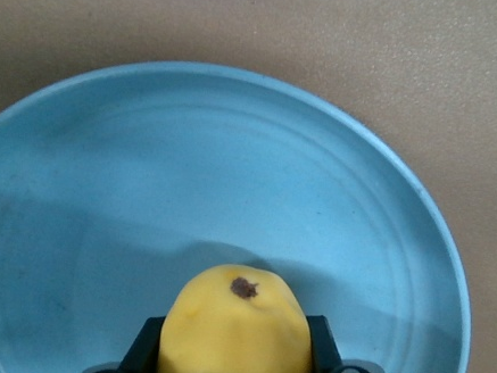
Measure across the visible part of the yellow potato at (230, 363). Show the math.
True span ~ 4.3 cm
Endpoints: (158, 360), (310, 368)
Span in pixels = sqrt((310 - 158)**2 + (368 - 360)**2) = 152 px
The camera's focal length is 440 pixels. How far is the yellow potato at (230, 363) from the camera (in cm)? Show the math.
Depth = focal length * true span / span in pixels = 440 * 4.3 / 152 = 12.4 cm
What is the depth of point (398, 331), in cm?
16.0
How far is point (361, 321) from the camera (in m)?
0.16
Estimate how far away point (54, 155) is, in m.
0.15
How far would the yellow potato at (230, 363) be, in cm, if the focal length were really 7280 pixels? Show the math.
Depth = focal length * true span / span in pixels = 7280 * 4.3 / 152 = 205.9 cm
